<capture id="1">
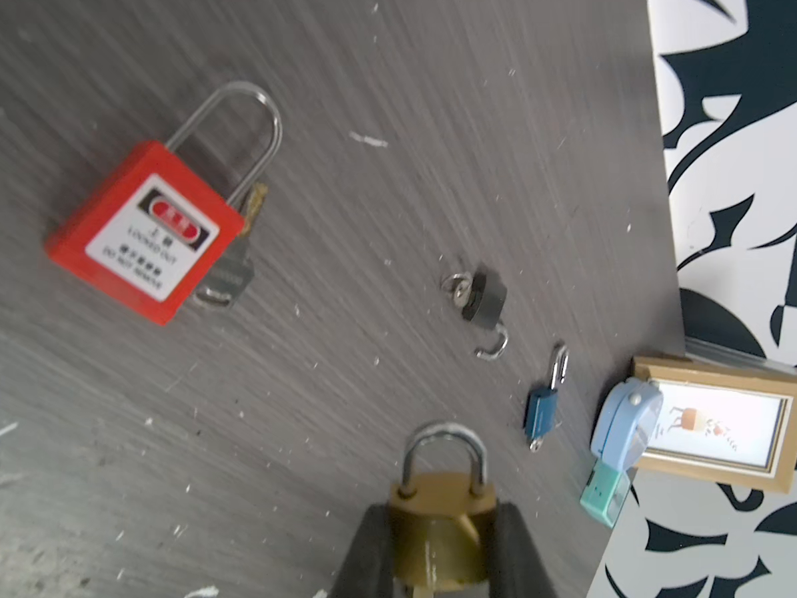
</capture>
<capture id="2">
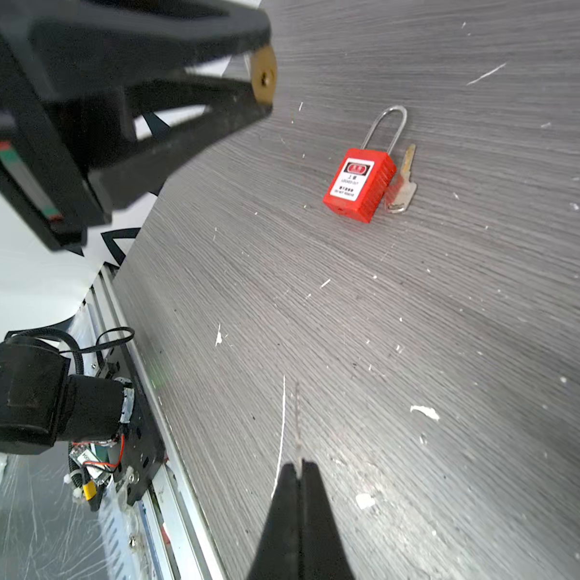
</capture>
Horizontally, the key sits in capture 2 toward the right.
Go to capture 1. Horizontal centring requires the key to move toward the right.
